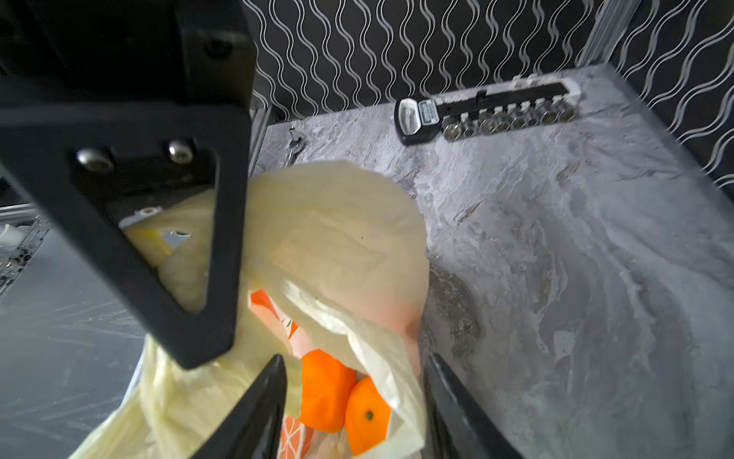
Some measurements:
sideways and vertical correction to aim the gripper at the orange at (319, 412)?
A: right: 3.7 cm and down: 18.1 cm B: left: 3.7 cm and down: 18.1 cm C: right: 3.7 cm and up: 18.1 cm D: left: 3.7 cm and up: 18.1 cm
B: left: 3.7 cm and down: 18.1 cm
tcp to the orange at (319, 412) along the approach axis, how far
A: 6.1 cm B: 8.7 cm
B: 8.7 cm
